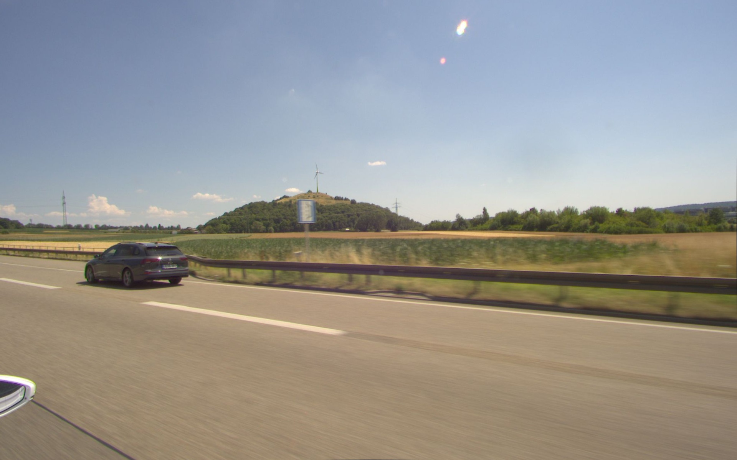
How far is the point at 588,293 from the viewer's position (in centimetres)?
879

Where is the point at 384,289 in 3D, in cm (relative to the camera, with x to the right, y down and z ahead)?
(46, 148, 1101)

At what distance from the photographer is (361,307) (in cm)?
876

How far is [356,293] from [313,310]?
2.68 meters

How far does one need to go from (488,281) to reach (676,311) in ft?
11.9

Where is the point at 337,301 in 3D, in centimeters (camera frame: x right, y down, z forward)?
(-82, 159, 970)

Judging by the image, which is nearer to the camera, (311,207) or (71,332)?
(71,332)

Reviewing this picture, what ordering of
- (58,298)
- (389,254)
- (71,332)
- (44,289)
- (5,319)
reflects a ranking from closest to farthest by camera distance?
(71,332) < (5,319) < (58,298) < (44,289) < (389,254)

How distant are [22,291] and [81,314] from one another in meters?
5.66

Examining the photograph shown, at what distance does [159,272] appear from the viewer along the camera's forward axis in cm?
1154

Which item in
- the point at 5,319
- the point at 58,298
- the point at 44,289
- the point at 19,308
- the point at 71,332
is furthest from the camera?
the point at 44,289

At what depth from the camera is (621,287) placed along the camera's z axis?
7.75 metres

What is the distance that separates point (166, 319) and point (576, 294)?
8.99 m

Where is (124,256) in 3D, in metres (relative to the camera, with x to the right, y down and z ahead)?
(-8.35, 0.65, 12.88)

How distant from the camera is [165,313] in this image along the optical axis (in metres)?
8.00

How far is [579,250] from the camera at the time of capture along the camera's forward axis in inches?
876

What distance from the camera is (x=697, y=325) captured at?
688 cm

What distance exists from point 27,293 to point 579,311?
48.1 feet

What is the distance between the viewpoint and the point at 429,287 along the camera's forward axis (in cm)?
1084

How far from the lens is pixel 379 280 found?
38.3 feet

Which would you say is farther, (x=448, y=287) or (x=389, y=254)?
(x=389, y=254)

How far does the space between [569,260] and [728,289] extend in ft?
38.5

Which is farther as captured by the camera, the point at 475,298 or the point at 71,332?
the point at 475,298
